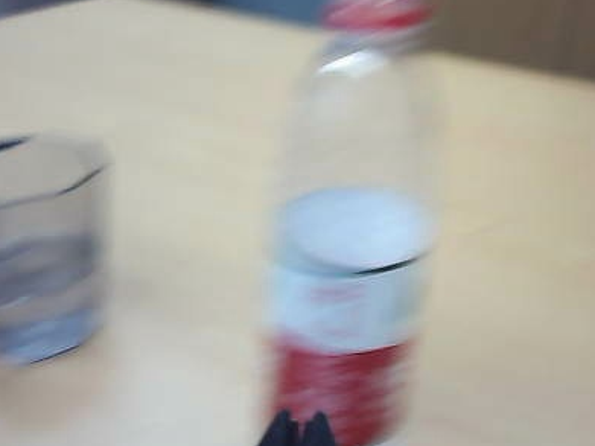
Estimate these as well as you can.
- does the spot at column 113, row 96 sit further than 10 inches away from the lens
(yes/no)
- yes
- Report the depth value at the spot at column 152, row 361. A rough figure will do.
- ~15 inches
- Range to the spot at column 172, row 250? A rough figure will do.
- ~19 inches
